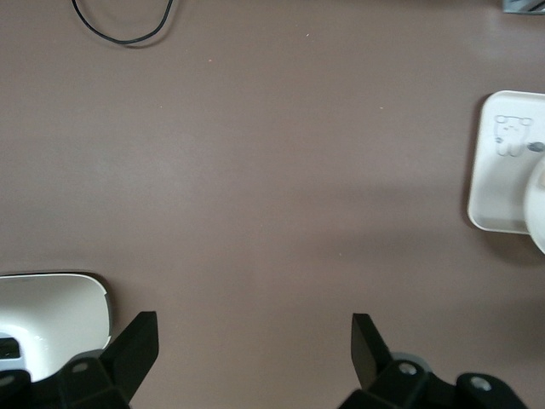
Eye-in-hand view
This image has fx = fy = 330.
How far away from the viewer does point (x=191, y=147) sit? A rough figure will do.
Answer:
~20 inches.
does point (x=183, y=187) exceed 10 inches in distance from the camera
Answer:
Yes.
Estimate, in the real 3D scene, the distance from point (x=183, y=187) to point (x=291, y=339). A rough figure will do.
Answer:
~12 inches.
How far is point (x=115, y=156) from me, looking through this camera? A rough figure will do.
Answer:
~20 inches.
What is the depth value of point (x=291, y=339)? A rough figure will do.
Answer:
~21 inches.
